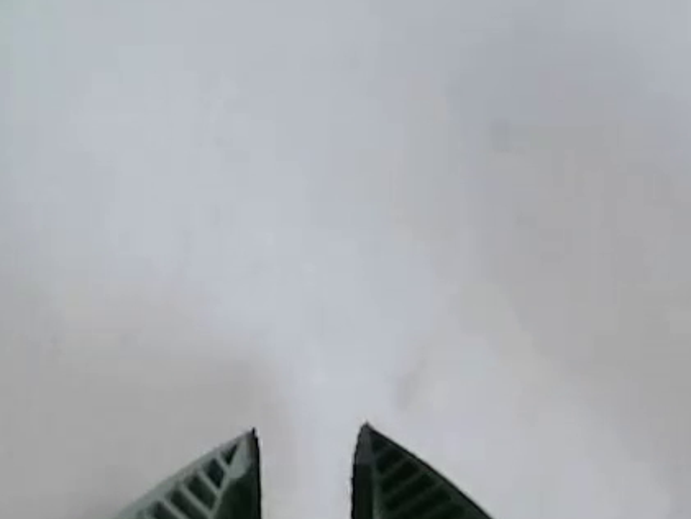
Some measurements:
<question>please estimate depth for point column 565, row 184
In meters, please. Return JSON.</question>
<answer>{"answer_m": 0.17}</answer>
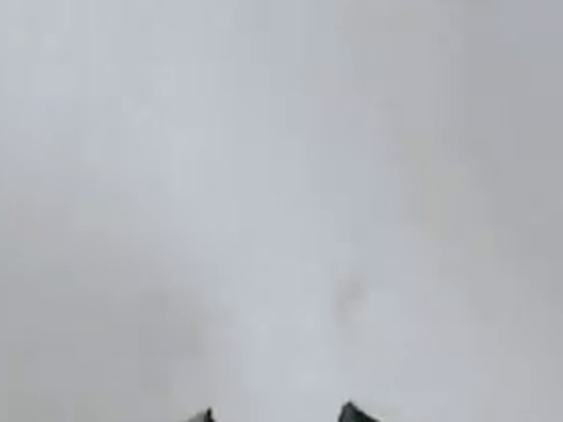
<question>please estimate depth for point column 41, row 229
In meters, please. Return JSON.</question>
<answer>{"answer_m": 0.16}</answer>
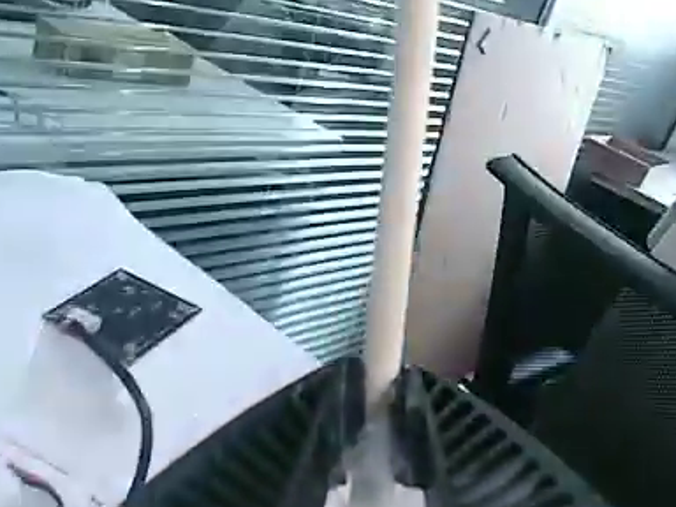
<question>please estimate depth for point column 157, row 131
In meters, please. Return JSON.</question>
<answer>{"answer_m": 0.88}</answer>
